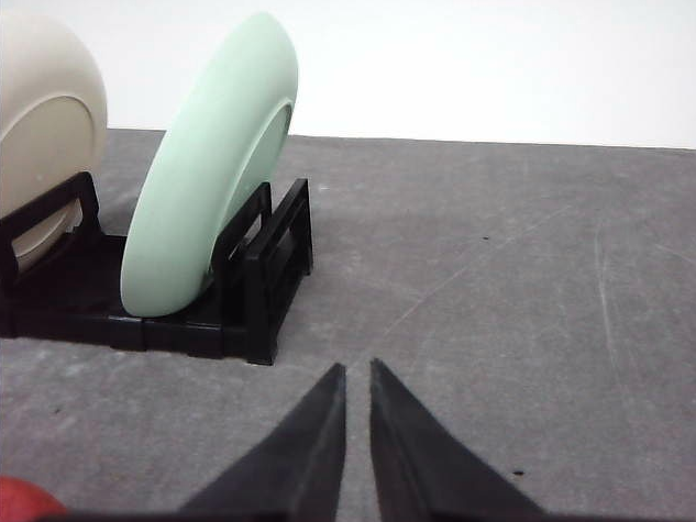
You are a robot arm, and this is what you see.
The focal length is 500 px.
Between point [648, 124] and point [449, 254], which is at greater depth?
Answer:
Point [648, 124].
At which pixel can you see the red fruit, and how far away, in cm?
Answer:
[23, 502], 16.6 centimeters
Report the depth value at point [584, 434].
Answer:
26.1 centimeters.
